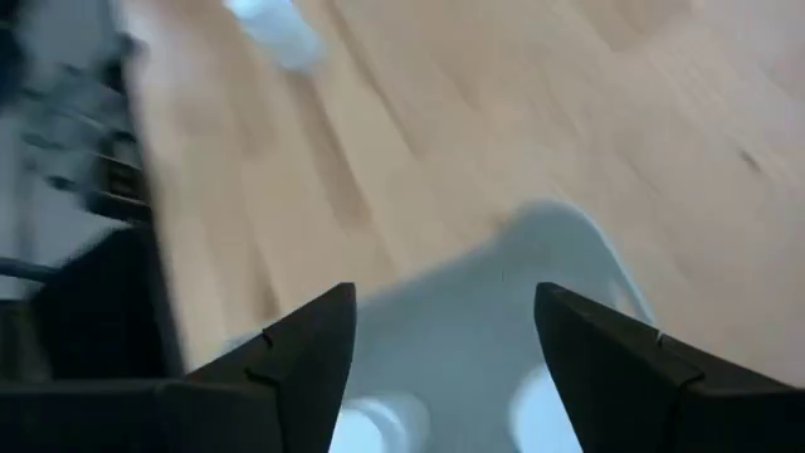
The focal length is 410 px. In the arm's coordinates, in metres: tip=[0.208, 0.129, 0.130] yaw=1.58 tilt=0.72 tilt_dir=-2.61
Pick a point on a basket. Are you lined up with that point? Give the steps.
Basket: pixel (554, 227)
Spot straight below the gripper: (519, 316)
Offset right in the image ≈ 0.022 m
Offset up in the image ≈ 0.050 m
Image right, in the arm's axes = (cos(yaw), sin(yaw)) = (cos(1.58), sin(1.58)) = (-0.009, 1.000)
Image up, in the arm's axes = (-sin(yaw), cos(yaw)) = (-1.000, -0.009)
Move = offset right · image right + offset up · image up = 0.022 · (-0.009, 1.000) + 0.050 · (-1.000, -0.009) = (-0.050, 0.022) m
Target = tip + move = (0.208, 0.129) + (-0.050, 0.022) = (0.158, 0.151) m
Length of the move = √((-0.050)² + 0.022²) = 0.055 m
Lined up (within 0.02 m)? 0.055 ≥ 0.02, so no
